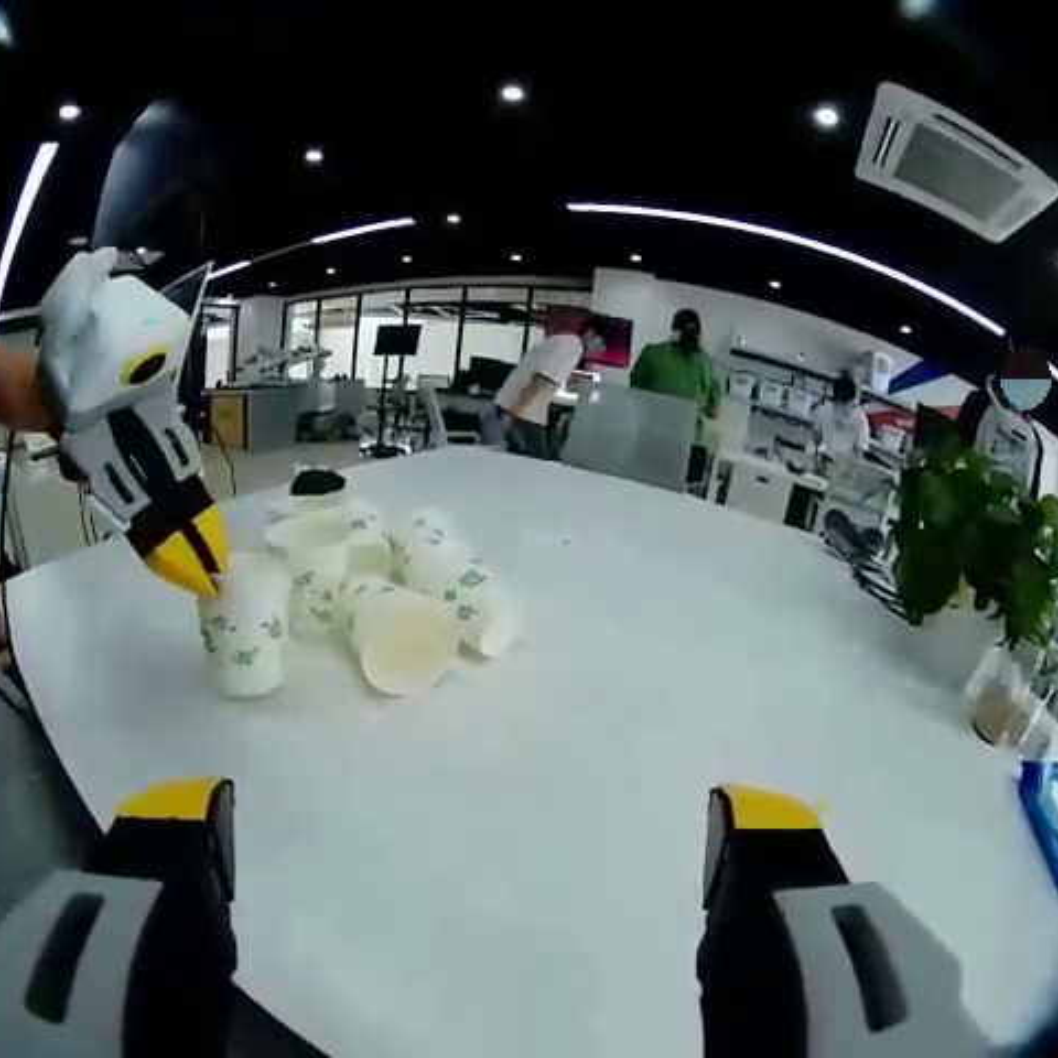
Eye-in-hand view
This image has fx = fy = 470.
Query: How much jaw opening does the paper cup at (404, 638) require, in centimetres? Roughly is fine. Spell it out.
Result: seven centimetres
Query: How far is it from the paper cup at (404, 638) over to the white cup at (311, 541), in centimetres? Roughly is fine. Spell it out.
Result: twelve centimetres
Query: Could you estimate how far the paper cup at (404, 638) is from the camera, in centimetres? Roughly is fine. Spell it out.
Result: thirty-one centimetres
